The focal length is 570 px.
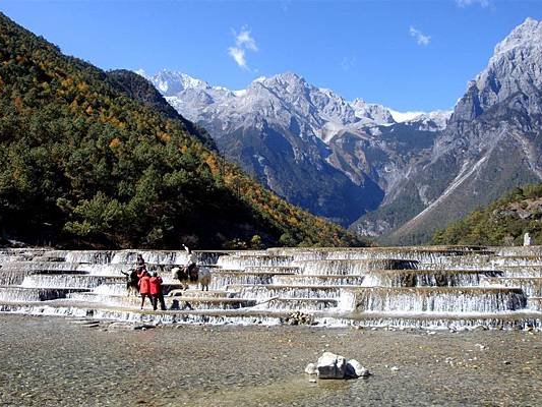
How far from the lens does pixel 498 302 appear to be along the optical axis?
90.2 ft

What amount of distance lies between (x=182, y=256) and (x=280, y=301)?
20.4m

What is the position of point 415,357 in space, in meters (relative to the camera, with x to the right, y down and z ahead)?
(4.48, 4.78, 17.61)

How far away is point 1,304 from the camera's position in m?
31.6

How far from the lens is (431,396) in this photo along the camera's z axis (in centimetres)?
1308

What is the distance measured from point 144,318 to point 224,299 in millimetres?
4194

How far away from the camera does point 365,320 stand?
2553 centimetres

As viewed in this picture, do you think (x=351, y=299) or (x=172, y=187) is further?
(x=172, y=187)

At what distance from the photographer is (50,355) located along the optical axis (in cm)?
1801

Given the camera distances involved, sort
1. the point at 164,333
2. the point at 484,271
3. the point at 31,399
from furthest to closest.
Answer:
the point at 484,271
the point at 164,333
the point at 31,399

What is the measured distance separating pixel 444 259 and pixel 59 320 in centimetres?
2582

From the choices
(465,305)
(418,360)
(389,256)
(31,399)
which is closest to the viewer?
(31,399)

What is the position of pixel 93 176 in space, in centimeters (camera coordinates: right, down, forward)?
(-2295, -347, 7403)

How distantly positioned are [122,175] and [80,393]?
67202 millimetres

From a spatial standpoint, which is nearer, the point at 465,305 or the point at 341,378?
the point at 341,378

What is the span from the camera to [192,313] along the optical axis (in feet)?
89.5

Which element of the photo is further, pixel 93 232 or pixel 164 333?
pixel 93 232

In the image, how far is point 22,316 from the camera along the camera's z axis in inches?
1131

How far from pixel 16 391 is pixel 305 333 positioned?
12.3 metres

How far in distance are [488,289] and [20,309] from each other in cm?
2430

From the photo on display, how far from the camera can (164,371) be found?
15.7 meters

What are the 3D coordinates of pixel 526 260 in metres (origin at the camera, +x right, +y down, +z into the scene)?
(17.26, 3.89, 38.31)

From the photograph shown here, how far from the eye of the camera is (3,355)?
1791 centimetres
